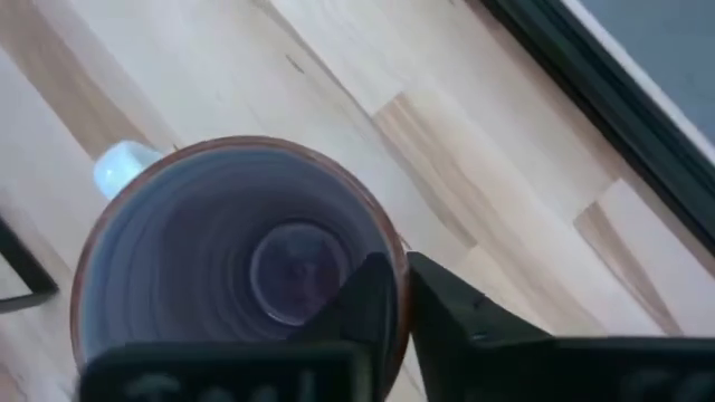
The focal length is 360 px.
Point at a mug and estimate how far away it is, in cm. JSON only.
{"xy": [239, 228], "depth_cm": 13.3}
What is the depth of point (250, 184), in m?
0.115
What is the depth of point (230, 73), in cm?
20.2
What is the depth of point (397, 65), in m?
0.205
